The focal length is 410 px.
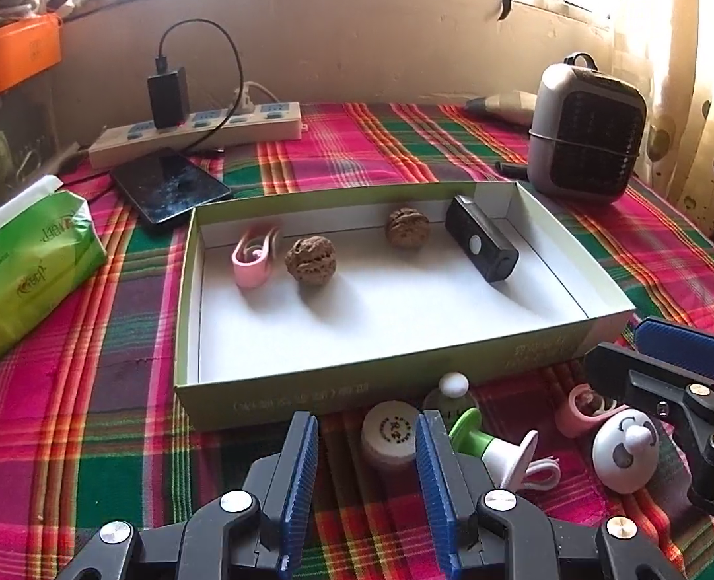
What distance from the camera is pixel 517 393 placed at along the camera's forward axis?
194mm

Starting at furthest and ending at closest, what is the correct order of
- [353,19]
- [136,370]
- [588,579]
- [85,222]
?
[353,19]
[85,222]
[136,370]
[588,579]

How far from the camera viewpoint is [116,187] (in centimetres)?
35.1

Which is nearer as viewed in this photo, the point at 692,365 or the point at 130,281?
the point at 692,365

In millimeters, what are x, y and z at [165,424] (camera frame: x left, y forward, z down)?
(92, 172, 63)

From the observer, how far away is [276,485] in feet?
0.269

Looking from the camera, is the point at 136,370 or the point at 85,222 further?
the point at 85,222

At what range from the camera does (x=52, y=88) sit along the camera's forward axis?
418 mm

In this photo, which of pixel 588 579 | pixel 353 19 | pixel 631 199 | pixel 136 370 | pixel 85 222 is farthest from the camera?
pixel 353 19

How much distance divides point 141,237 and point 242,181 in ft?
0.353

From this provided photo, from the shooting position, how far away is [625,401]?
10.9cm

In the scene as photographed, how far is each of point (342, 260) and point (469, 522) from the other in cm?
20.7

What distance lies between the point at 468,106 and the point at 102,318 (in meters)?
0.536

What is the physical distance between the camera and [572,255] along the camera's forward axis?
24.5 cm

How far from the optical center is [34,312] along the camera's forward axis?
0.204 m

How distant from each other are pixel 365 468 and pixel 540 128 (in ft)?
1.060

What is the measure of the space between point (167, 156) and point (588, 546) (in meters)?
0.445

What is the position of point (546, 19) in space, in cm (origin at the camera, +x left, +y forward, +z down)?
(-31.3, 52.2, -46.5)

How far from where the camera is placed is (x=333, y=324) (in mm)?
223

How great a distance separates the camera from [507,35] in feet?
1.761

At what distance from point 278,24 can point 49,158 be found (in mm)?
375

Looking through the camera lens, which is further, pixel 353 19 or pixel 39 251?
pixel 353 19

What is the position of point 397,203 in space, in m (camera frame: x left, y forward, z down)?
(-0.029, 0.285, -0.062)
